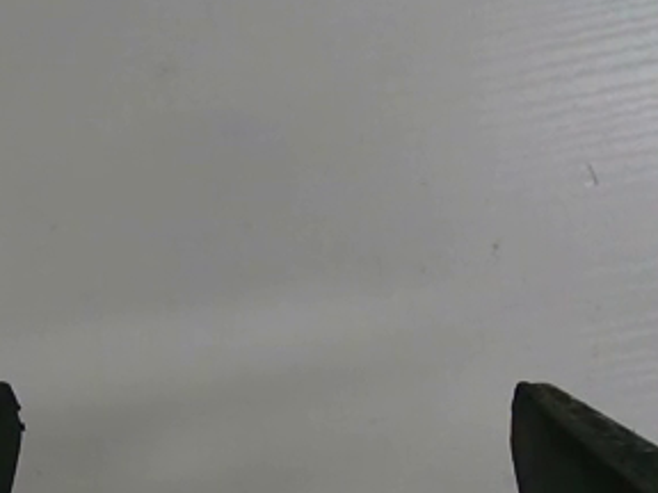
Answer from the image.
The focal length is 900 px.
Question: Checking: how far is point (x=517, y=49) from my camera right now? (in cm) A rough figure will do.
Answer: 27 centimeters

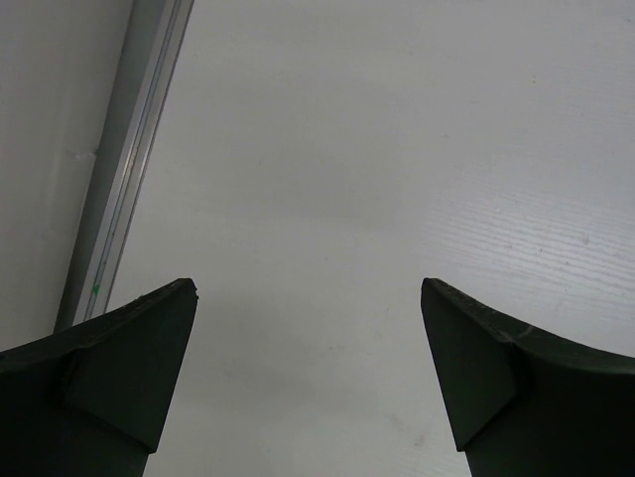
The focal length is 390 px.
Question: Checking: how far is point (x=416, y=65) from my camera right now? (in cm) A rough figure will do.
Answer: 32 centimeters

